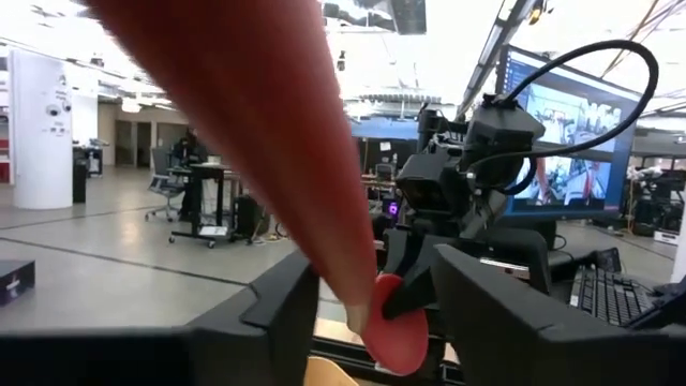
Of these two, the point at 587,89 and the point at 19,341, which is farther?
the point at 587,89

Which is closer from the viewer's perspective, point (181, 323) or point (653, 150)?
point (181, 323)

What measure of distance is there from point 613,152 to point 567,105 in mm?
331

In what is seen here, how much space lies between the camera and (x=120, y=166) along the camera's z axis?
19.684ft

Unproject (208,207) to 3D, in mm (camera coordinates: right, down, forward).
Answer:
(-1720, 143, 4330)

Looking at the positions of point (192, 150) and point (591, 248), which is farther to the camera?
point (192, 150)

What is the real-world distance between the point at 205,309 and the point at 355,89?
3992 millimetres

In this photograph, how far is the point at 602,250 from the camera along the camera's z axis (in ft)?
3.387

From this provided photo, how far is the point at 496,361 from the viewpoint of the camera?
70 mm

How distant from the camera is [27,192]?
445.2 centimetres

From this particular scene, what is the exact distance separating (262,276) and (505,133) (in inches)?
11.39

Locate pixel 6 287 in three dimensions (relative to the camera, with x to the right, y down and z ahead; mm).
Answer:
(-2287, 619, 2320)

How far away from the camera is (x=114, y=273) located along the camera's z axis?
292.2 cm

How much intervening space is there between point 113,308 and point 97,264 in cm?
98.5

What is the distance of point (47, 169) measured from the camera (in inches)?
178.24

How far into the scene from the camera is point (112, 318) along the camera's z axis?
7.342 feet

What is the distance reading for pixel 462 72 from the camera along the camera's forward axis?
5.317 metres

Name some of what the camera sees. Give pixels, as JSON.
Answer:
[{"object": "handle", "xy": [289, 161]}]
